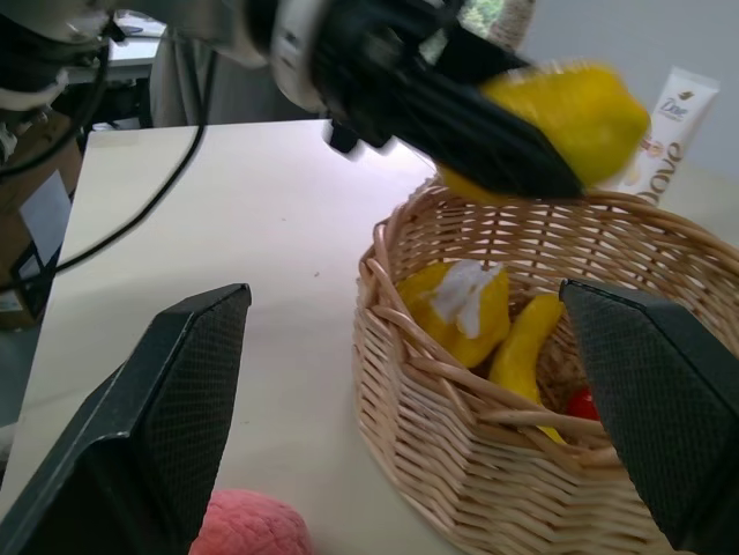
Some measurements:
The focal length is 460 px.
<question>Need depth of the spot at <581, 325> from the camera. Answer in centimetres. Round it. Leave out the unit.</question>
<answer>9</answer>
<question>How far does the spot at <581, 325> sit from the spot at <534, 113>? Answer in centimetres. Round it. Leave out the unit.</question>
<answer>8</answer>
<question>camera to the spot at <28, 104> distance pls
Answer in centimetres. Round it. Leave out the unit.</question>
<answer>23</answer>
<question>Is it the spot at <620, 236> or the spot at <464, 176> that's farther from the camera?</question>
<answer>spot at <620, 236></answer>
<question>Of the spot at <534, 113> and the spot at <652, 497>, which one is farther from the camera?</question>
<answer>spot at <534, 113></answer>
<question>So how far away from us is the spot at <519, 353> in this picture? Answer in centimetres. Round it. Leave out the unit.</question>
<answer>25</answer>
